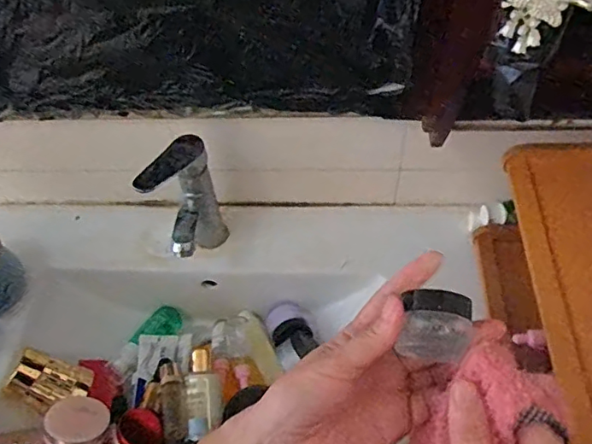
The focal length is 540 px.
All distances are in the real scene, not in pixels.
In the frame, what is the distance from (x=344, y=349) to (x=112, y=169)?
23.84 inches

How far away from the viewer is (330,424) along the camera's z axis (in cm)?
33.0

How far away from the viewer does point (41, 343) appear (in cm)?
69.1

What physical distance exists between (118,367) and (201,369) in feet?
0.41

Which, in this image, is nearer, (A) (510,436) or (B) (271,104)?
(A) (510,436)

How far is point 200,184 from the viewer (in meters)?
0.66

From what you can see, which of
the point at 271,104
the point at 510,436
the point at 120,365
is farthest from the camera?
the point at 120,365

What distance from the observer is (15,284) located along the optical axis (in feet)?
2.26

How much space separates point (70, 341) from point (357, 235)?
42.4 centimetres

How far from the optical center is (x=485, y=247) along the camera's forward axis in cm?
70.9

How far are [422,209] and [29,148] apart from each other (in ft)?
1.86

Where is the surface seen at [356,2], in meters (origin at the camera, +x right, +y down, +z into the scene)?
(0.059, -0.215, 0.534)

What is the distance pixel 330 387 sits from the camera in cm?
32.2

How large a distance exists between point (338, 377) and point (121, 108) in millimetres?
461

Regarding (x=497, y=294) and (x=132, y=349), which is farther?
(x=132, y=349)

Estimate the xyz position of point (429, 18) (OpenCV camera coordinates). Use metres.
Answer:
(0.125, -0.192, 0.516)

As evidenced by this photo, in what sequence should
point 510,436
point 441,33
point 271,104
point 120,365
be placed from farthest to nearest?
point 120,365, point 271,104, point 441,33, point 510,436

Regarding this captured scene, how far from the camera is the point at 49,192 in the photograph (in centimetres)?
82.2

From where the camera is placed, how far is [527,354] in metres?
0.63

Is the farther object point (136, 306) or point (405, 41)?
point (136, 306)

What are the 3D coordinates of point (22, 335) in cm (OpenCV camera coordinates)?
(-35.5, 14.7, 68.2)

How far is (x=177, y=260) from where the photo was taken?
77.3 cm

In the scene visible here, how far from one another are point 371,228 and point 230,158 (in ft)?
0.75
